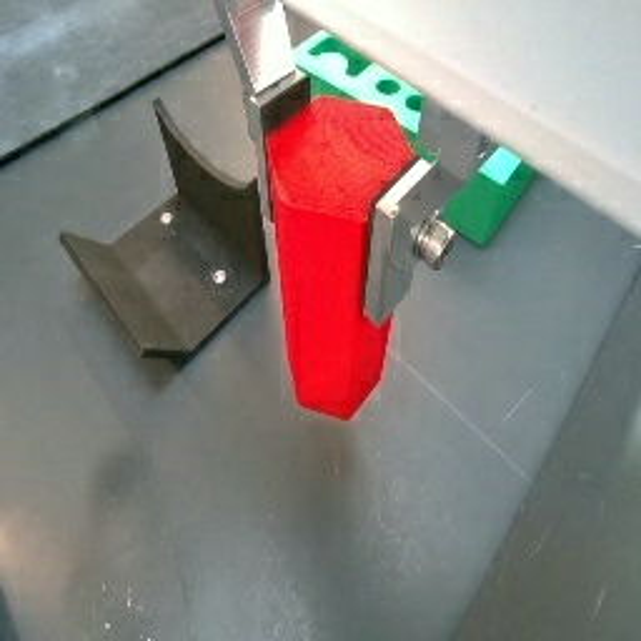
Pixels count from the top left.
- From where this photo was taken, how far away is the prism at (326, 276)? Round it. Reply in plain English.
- Around 5 inches.
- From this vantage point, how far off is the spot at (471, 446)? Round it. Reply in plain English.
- Estimated at 10 inches.
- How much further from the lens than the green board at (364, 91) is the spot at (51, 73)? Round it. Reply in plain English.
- Around 3 inches deeper.
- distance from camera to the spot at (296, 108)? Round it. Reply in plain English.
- I'd estimate 5 inches.
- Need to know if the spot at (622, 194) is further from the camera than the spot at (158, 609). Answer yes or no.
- no
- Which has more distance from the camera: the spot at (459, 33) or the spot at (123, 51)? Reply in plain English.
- the spot at (123, 51)
